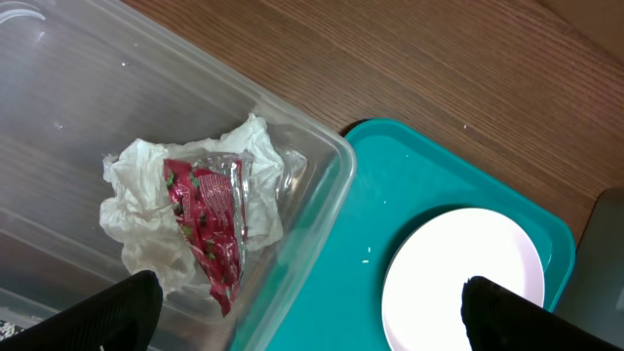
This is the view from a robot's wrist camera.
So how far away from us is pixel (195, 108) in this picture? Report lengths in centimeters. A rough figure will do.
29 cm
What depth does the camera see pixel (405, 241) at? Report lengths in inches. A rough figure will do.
13 in
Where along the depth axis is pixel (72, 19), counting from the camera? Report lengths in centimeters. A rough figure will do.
26 cm
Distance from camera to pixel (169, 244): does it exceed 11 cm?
yes
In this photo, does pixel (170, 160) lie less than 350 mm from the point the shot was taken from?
yes
